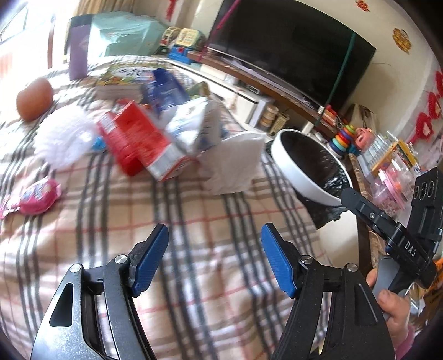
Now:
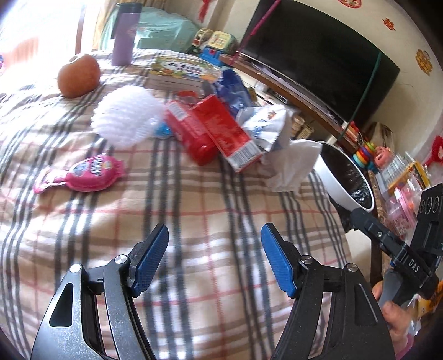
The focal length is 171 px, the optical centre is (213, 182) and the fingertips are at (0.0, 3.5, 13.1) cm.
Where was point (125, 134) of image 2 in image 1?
[58, 157]
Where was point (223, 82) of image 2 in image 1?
[156, 83]
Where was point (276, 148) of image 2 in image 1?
[208, 146]
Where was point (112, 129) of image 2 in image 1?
[47, 153]
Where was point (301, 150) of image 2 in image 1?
[238, 145]
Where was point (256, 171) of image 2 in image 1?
[195, 173]
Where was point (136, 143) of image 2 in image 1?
[74, 162]
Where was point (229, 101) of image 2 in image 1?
[160, 102]
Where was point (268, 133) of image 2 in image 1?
[188, 132]
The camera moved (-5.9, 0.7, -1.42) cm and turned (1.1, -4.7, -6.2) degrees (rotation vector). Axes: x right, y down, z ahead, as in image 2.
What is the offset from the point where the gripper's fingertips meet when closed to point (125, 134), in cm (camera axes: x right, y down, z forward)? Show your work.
Match in image 1: (58, 157)
Lens distortion: too large to triangulate
Estimated depth ≈ 14.9 cm
Right of the camera ≈ -8.7 cm
Down from the camera ≈ -4.7 cm
Offset = (right, down, depth) − fingertips = (-8.7, -4.7, 14.9) − (0.0, 3.5, 13.1) = (-8.7, -8.2, 1.8) cm
Between the fingers? no
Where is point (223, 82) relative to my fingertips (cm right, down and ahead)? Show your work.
Match in image 1: (156, 83)
Lens distortion: too large to triangulate
Estimated depth ≈ 20.6 cm
Right of the camera ≈ 1.5 cm
Down from the camera ≈ -13.7 cm
Offset = (right, down, depth) − fingertips = (1.5, -13.7, 20.6) − (0.0, 3.5, 13.1) = (1.5, -17.2, 7.5) cm
Between the fingers? no
